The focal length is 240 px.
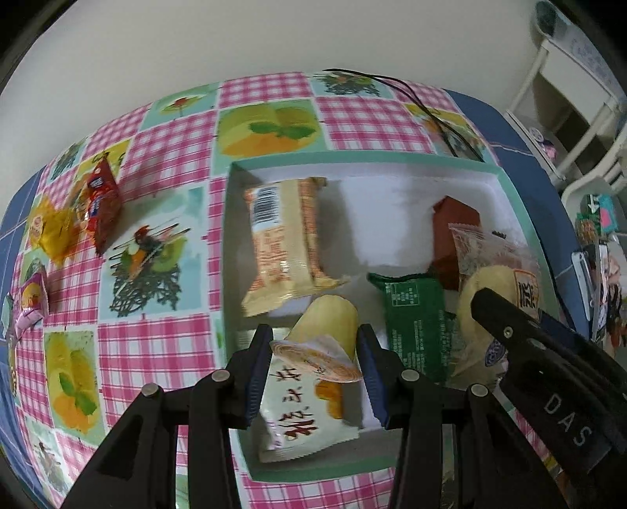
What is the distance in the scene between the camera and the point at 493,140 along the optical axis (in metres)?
0.271

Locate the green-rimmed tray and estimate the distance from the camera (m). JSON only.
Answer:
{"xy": [231, 250], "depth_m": 0.156}

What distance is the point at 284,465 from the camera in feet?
0.381

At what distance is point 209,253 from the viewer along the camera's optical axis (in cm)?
18.1

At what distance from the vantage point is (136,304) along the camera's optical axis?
162 mm

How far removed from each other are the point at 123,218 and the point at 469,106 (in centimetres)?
56.9

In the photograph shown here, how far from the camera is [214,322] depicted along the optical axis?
0.162 metres

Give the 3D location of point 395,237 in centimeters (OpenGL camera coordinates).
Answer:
(6.8, 2.6, -18.9)

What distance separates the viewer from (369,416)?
0.467 feet

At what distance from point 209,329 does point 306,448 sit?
0.347 feet

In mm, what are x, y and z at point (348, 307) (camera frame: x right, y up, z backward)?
(18, -19, -121)

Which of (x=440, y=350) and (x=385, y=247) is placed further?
(x=385, y=247)

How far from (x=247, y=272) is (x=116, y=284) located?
134 millimetres

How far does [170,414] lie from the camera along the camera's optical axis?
61 millimetres

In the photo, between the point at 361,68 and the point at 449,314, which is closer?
the point at 449,314

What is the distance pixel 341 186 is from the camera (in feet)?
0.667

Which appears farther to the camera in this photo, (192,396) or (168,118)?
(168,118)

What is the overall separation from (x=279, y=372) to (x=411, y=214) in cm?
16.6
